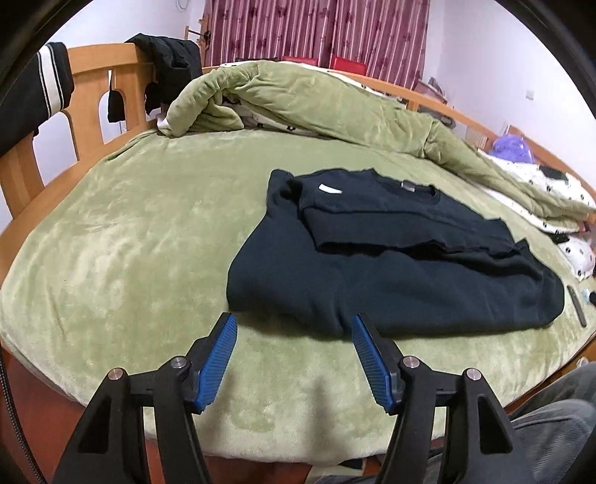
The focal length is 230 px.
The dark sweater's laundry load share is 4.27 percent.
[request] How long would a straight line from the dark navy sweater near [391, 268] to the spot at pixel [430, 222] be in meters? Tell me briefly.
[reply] approx 0.106 meters
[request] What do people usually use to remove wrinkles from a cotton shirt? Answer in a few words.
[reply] A clothes iron
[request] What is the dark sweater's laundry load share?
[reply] 4.27 percent
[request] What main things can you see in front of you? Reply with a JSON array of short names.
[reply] ["dark sweater", "bed", "green bed cover", "green blanket", "patterned curtains", "wooden bed rail", "black gripper fingers with blue pads"]
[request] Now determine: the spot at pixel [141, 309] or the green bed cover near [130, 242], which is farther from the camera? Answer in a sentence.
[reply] That would be the green bed cover near [130, 242].
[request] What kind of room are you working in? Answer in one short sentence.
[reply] You are working in a bedroom.
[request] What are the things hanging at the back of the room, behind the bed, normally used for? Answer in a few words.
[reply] Covering a window
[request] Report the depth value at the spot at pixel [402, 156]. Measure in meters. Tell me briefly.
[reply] Somewhere near 0.632 meters.
